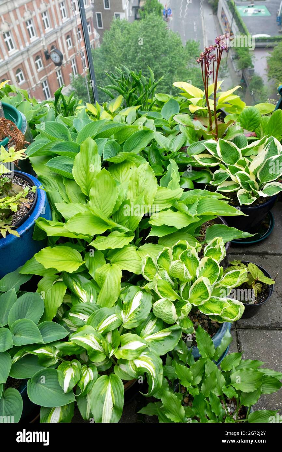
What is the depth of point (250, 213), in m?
1.83
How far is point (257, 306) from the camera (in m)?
1.61
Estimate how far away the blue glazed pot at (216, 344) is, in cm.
126.4
